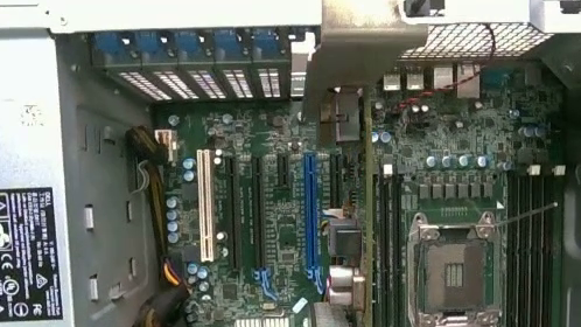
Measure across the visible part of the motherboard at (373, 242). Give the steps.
Physical size ≈ 31.6 cm
Edges: (169, 242), (560, 242)
Size in the image = 560 - 169 = 391 px
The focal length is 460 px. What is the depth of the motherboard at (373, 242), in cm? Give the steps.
Depth = focal length × physical size / size in the image = 460 × 31.6 / 391 = 37.2 cm
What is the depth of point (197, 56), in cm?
25.0
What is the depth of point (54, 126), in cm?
21.6
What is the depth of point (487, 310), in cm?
37.6
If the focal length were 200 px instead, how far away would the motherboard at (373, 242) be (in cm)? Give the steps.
Depth = focal length × physical size / size in the image = 200 × 31.6 / 391 = 16.2 cm
